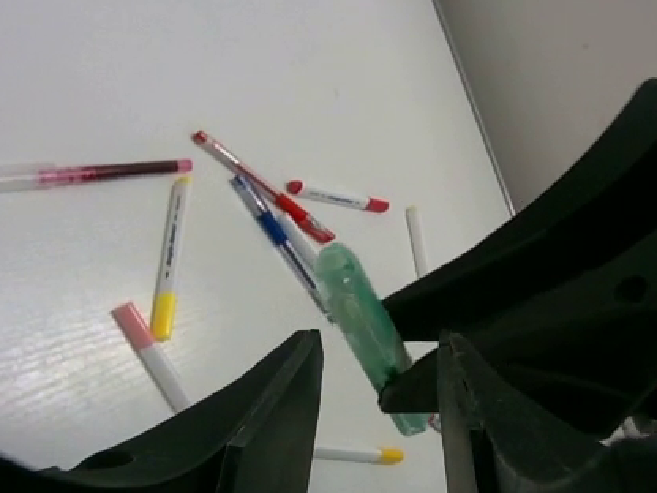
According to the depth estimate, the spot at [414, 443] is 564 millimeters from the camera.
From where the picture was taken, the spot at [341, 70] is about 658 millimeters away.
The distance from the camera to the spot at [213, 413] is 93 millimeters.
